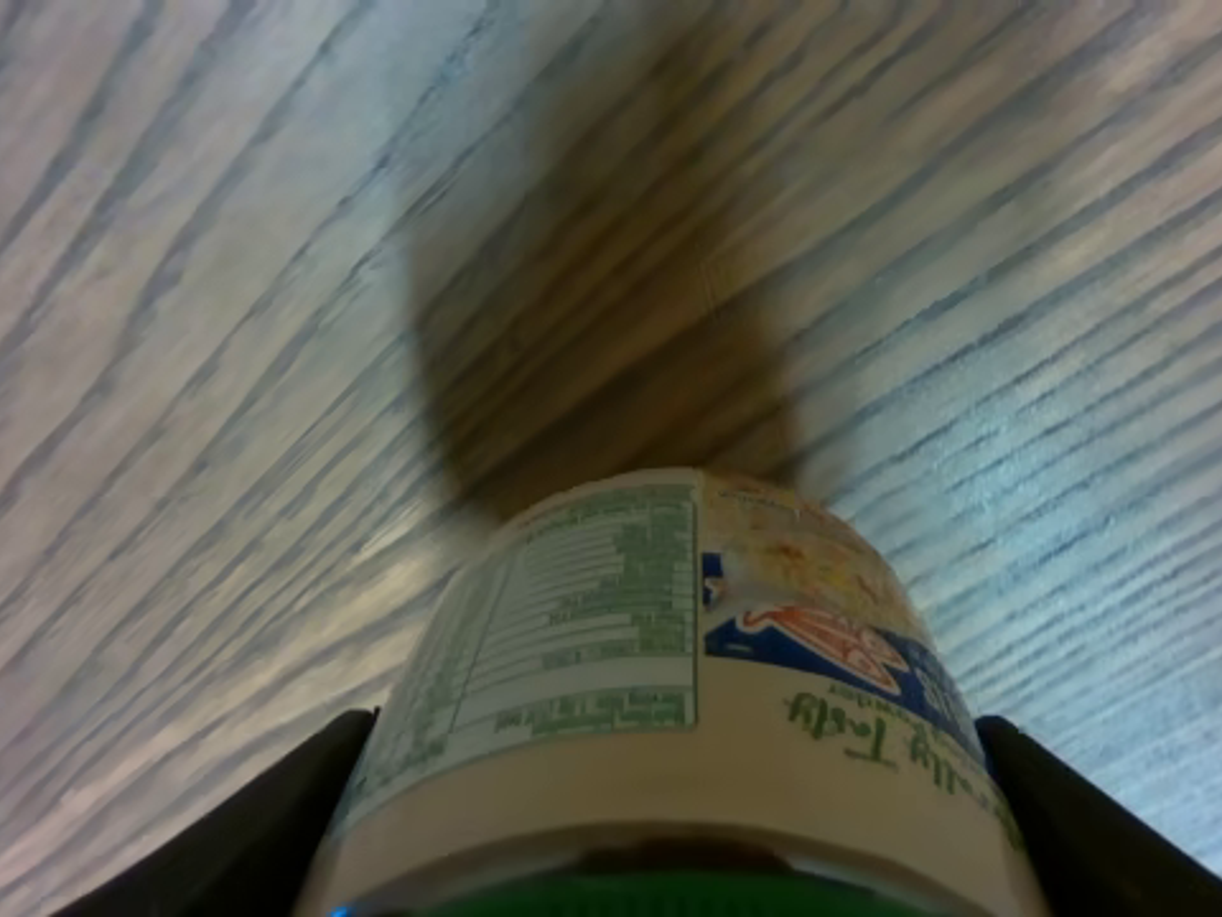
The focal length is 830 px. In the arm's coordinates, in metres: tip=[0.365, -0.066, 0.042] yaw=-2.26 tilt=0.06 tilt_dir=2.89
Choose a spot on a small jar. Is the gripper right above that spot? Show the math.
Small jar: at (645, 635)
Going straight down, the gripper lands at: (678, 532)
Gap right in the image ~ -0.003 m
Gap up in the image ~ 0.027 m, ignoring height (the point only appears below the landing spot because of the viewpoint)
Image right, in the arm's axes = (cos(yaw), sin(yaw)) = (cos(-2.26), sin(-2.26)) = (-0.636, -0.772)
Image up, in the arm's axes = (-sin(yaw), cos(yaw)) = (0.772, -0.636)
Move = gap right * image right + gap up * image up = -0.003 * (-0.636, -0.772) + 0.027 * (0.772, -0.636) = (0.023, -0.015) m
Goal = tip + move = (0.365, -0.066) + (0.023, -0.015) = (0.388, -0.081) m
Distance to move = sqrt(0.023**2 + (-0.015)**2) = 0.027 m
Lined up (within 0.02 m)? 0.027 >= 0.02, so no
